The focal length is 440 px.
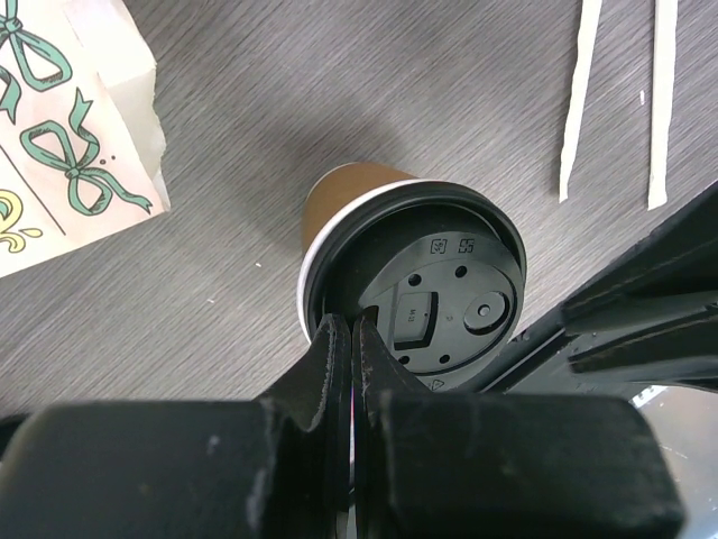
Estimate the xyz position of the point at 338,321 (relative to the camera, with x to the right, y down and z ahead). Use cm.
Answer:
(-0.7, 1.5, 13.7)

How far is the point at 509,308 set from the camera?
0.17 metres

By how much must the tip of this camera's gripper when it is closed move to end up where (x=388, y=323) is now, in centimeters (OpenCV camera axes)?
(1.3, 0.0, 0.4)

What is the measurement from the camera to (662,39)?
250mm

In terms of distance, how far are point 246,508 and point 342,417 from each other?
4.4 centimetres

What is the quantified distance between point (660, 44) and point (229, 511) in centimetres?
32.2

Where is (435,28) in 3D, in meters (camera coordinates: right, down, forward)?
(0.038, -0.122, 0.220)

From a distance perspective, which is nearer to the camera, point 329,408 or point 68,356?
point 329,408

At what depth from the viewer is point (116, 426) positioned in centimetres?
3.3

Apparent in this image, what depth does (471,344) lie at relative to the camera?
16.8 centimetres

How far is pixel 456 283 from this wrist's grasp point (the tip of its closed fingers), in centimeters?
3.9

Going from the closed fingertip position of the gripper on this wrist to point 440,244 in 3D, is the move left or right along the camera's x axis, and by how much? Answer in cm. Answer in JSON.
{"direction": "right", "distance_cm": 2.9}

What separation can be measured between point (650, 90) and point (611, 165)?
0.05 m

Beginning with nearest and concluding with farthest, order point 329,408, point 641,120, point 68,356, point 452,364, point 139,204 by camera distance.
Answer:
point 329,408
point 139,204
point 452,364
point 68,356
point 641,120

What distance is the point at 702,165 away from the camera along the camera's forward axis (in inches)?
11.82

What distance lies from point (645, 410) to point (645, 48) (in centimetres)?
31.5

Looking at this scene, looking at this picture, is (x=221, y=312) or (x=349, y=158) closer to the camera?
(x=349, y=158)

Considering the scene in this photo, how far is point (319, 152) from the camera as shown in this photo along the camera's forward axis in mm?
232

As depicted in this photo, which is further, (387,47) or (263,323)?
(263,323)

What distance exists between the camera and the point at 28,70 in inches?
4.06

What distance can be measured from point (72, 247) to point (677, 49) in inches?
12.77

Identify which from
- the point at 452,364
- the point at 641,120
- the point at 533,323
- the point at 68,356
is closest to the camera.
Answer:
the point at 452,364

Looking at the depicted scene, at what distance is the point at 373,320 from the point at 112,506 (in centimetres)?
12.2

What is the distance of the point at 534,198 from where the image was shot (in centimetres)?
27.8

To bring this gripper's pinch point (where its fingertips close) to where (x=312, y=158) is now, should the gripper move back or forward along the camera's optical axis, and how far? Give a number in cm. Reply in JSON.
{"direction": "forward", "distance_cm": 8.4}

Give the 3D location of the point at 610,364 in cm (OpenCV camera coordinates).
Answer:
(6.9, 2.5, 12.0)

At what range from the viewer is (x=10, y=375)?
24.3 centimetres
